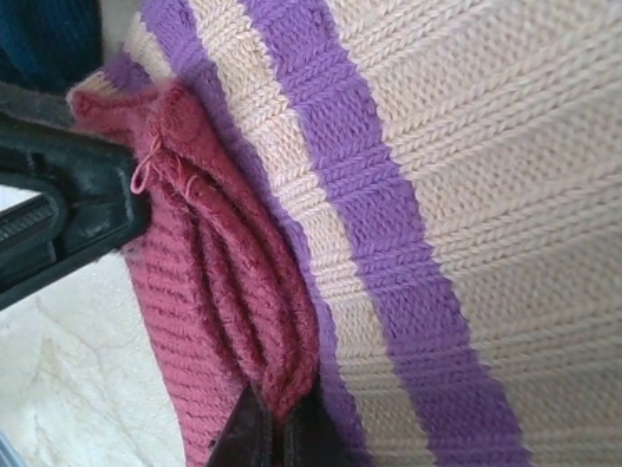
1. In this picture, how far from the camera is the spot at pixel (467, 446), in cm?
about 7.6 centimetres
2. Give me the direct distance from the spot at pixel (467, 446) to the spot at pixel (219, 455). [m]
about 0.034 metres
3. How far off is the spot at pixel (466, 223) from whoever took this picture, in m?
about 0.066 metres
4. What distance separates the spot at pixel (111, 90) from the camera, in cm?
about 9.9 centimetres
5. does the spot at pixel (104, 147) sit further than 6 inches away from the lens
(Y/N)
N
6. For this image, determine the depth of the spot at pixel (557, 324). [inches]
about 2.5 inches
